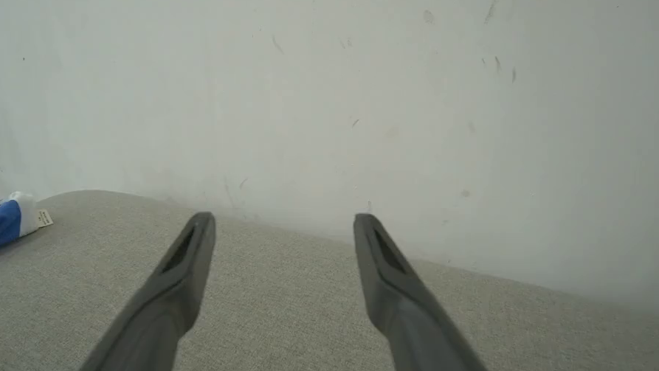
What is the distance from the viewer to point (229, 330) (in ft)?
1.01

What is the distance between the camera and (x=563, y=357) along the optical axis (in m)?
0.31

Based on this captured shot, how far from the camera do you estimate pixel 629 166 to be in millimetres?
410

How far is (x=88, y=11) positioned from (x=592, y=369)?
806 millimetres

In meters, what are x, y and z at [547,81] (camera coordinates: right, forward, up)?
(0.225, 0.402, 0.109)

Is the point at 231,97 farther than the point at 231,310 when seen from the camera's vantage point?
Yes

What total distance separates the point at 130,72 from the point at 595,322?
2.352 feet

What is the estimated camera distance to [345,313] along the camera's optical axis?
340 millimetres

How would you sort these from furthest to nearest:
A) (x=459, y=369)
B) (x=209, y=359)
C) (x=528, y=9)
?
(x=528, y=9)
(x=209, y=359)
(x=459, y=369)

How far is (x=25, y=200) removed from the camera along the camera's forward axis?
0.41m

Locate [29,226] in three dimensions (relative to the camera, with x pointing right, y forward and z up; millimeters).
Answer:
(-387, 423, -54)

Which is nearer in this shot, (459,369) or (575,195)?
(459,369)

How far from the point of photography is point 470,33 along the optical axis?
0.41 metres

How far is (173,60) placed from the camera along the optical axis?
0.56 m

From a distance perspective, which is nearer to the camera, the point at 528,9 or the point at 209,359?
the point at 209,359

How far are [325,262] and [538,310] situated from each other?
0.21 meters

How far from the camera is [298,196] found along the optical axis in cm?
58.8

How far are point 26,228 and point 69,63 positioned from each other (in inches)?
15.09

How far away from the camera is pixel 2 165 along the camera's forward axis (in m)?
0.87

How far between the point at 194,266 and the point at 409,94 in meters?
0.41

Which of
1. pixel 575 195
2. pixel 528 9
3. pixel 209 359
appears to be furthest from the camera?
pixel 575 195

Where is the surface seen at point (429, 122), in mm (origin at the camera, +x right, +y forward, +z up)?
(120, 464, 77)

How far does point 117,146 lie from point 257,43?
1.322 feet
